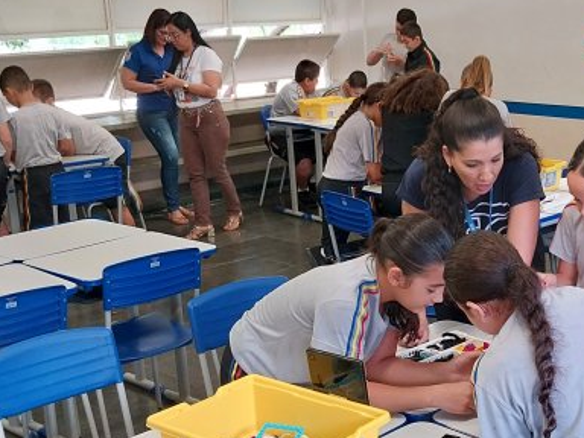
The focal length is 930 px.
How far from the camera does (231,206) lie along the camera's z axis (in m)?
7.39

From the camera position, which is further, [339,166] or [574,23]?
[574,23]

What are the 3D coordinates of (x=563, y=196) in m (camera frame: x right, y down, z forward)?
(1.35, -0.11, 4.59)

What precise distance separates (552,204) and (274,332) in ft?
8.00

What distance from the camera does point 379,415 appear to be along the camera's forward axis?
6.10 ft

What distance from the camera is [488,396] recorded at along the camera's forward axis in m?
1.73

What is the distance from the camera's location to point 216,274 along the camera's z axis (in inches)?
242

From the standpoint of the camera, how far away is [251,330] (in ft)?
8.00

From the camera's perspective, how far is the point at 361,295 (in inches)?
83.5

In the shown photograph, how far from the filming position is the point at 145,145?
8.58 meters

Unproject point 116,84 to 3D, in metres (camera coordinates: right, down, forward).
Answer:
(-1.63, -1.25, 8.70)

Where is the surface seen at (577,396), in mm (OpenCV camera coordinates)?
(526, 327, 1688)

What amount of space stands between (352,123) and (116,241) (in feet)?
6.40

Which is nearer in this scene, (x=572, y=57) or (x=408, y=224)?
(x=408, y=224)

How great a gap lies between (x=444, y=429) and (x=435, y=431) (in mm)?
25

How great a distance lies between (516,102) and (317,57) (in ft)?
8.27

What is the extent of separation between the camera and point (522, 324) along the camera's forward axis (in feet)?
5.66

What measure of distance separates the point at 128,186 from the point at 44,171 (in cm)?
87

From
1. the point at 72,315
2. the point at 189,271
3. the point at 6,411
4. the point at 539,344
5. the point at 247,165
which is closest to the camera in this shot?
the point at 539,344

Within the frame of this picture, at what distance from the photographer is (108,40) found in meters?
8.43

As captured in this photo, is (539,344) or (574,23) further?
(574,23)

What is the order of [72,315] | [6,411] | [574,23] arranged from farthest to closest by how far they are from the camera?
[574,23] > [72,315] > [6,411]
